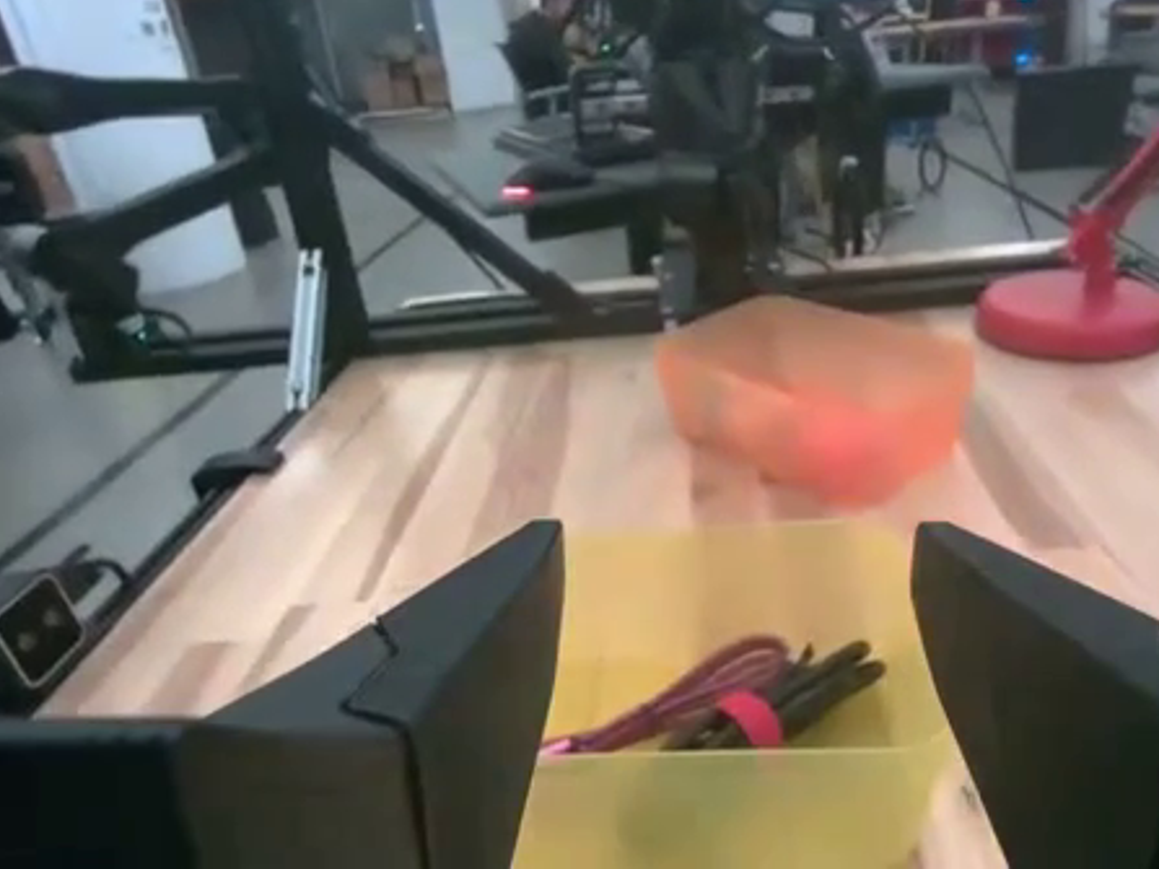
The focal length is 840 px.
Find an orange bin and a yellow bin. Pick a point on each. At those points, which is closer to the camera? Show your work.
Orange bin: at (776, 411), depth ≈ 51.8 cm
Yellow bin: at (818, 805), depth ≈ 26.9 cm
Depths: 26.9 < 51.8
Answer: yellow bin
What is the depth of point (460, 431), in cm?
63.8
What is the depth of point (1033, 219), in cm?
365.0
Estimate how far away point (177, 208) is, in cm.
81.5
